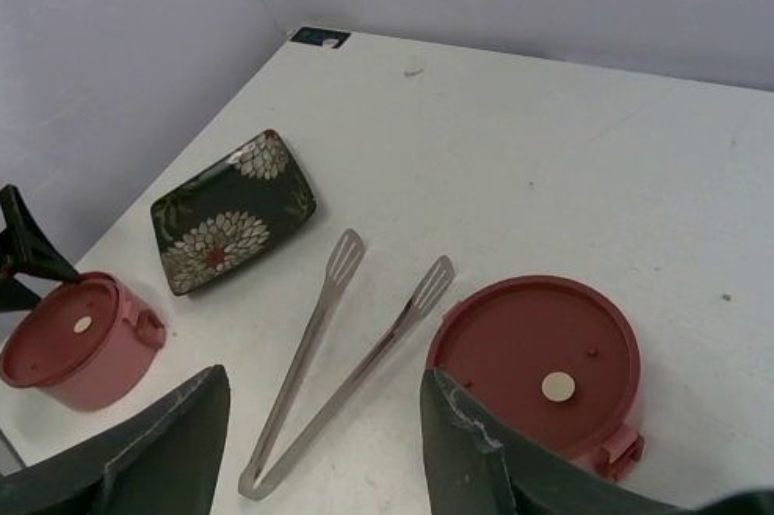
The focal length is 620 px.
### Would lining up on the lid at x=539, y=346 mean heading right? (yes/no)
yes

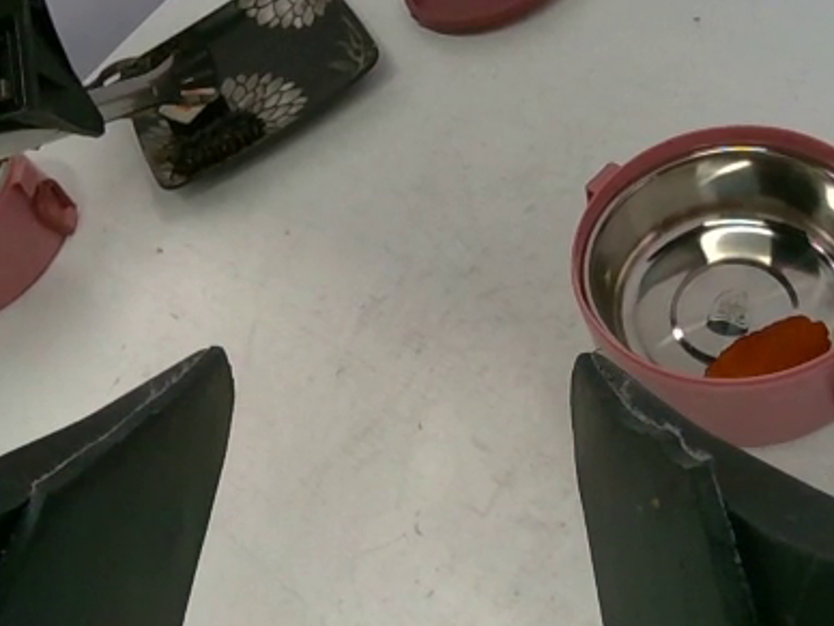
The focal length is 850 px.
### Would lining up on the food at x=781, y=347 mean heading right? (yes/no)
yes

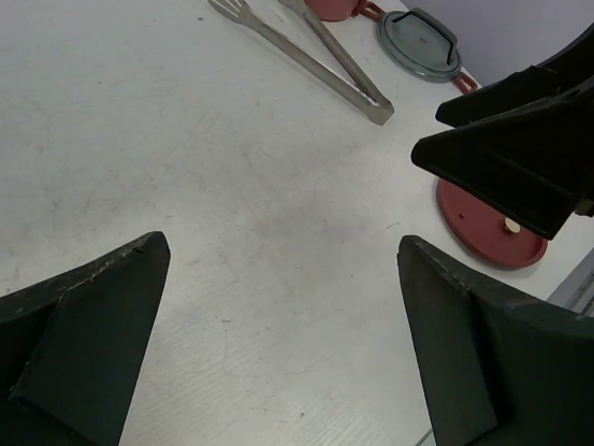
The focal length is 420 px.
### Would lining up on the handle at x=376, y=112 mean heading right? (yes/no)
yes

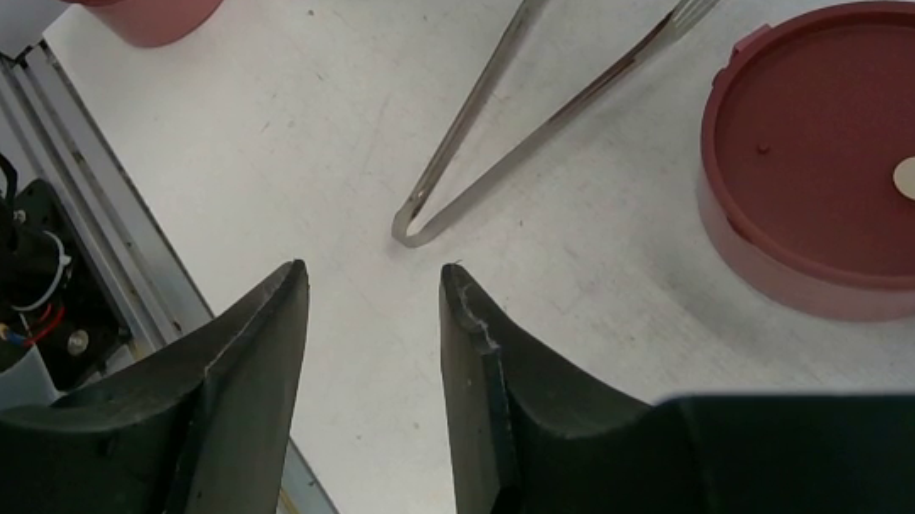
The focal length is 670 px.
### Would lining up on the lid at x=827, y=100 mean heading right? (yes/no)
yes

